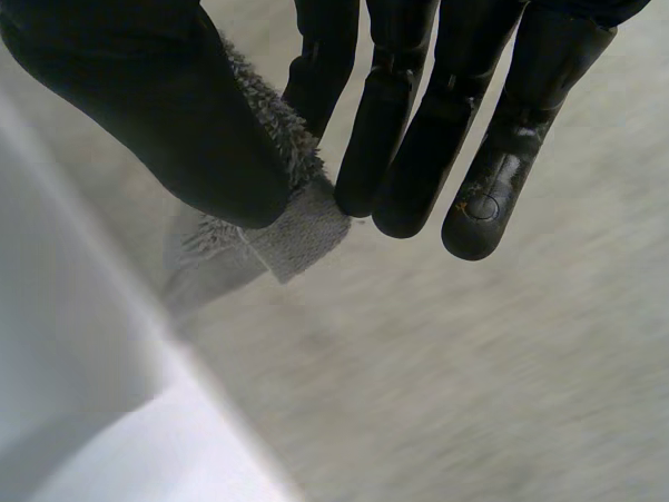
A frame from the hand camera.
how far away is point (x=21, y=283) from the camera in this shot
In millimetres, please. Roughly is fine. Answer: 481
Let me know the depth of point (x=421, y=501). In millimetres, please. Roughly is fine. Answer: 588
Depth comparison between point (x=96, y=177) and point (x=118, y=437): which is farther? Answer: point (x=96, y=177)
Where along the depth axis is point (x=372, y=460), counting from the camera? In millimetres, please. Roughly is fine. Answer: 591
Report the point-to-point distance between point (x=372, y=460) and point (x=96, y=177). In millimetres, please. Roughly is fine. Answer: 543
